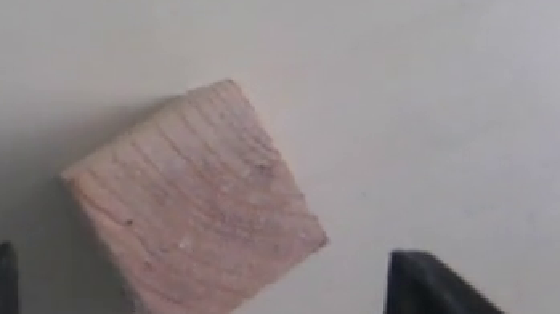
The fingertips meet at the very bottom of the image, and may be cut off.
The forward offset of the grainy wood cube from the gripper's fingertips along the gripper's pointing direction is 0.034 m.
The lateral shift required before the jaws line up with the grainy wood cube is 0.004 m left.
